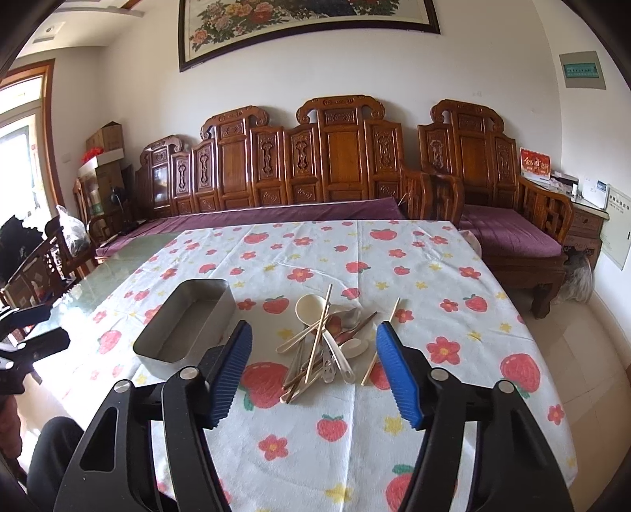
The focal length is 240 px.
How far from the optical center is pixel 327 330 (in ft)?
1.139

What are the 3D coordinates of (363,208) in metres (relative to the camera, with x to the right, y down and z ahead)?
(0.250, -0.292, 1.196)

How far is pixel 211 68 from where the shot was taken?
1.161 meters

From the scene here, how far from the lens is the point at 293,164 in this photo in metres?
1.359

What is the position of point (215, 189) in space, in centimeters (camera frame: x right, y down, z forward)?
(-67.0, -52.1, 149.8)

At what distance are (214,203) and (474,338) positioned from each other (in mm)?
1625

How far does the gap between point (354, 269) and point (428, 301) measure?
0.179 metres

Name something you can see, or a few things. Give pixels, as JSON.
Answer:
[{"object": "small side cabinet", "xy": [588, 221]}]

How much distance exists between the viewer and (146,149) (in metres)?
1.488

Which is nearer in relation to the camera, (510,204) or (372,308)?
(372,308)

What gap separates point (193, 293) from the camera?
46.3 centimetres

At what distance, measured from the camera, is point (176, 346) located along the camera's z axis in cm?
36.3

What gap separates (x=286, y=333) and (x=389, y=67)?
1522 mm

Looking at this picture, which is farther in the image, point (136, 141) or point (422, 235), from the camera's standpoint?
point (136, 141)

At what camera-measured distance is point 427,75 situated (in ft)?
3.286

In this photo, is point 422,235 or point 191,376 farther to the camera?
point 422,235

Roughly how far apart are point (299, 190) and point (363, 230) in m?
0.812

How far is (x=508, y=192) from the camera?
3.608 ft
